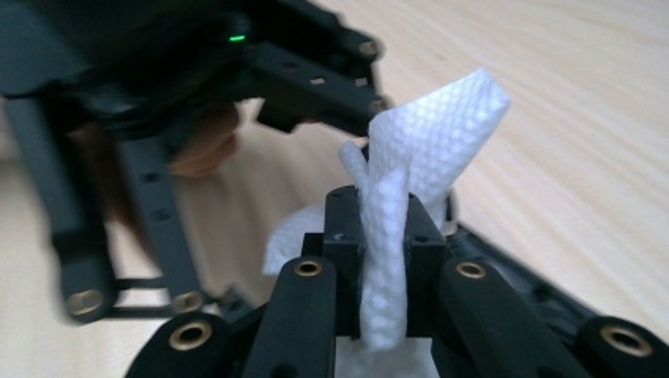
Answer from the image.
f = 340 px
**Question:** What's the camera's distance to the wipe @ (409, 158), in millimetres?
**Answer:** 94 millimeters from the camera.

**Question:** Which of these two is further from the camera: the surface at (70, 222), the surface at (223, 27)?
**Answer:** Farther: the surface at (223, 27)

**Question:** is the surface at (275, 103) more distant from the lens than the surface at (425, 76)
**Answer:** no

**Question:** I want the depth gap: how far behind the surface at (371, 167) is the surface at (636, 44), in millimetres?
**Answer:** Around 164 millimeters deeper.

**Question:** the depth at the surface at (188, 218), in millimetres?
**Answer:** About 179 millimeters.

**Question:** Measure the straight-line distance from the wipe @ (409, 158) to the surface at (275, 103). (in millimetres)
**Answer:** 51 millimeters or so.

